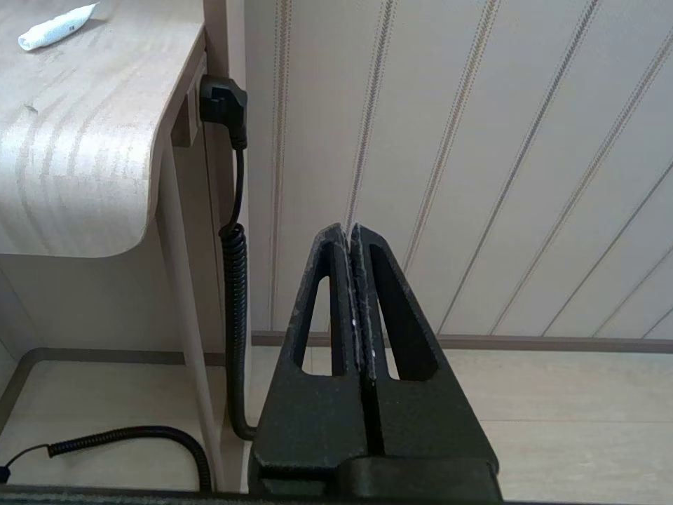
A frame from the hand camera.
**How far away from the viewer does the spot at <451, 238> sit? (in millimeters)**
799 millimeters.

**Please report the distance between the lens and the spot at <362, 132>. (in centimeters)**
62.7 centimeters.

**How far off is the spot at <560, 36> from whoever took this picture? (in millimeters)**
554 millimeters.

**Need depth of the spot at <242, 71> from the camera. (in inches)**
18.2 inches.

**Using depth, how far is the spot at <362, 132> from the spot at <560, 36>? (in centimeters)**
26.2 centimeters.

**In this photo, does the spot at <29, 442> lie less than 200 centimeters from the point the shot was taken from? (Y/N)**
Y.

